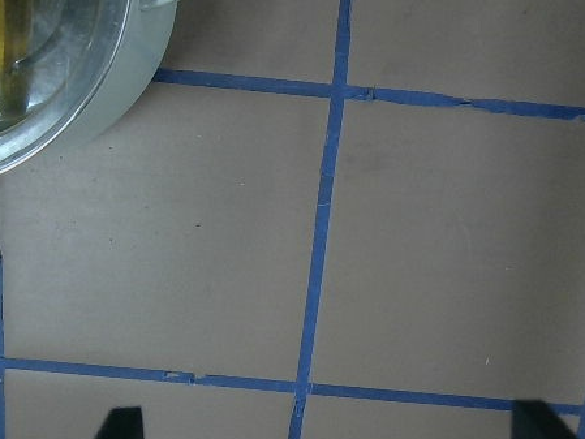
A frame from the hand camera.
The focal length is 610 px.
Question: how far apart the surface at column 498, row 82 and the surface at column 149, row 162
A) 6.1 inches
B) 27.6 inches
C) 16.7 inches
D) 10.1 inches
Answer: D) 10.1 inches

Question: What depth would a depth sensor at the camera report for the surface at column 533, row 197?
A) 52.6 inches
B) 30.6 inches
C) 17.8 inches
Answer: C) 17.8 inches

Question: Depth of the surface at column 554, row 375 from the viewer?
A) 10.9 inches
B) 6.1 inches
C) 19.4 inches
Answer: C) 19.4 inches

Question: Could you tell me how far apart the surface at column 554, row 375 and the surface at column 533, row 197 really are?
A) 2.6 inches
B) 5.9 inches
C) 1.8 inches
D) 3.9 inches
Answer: B) 5.9 inches

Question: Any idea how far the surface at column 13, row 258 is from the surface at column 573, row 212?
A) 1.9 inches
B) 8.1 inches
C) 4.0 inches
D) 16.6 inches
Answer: D) 16.6 inches

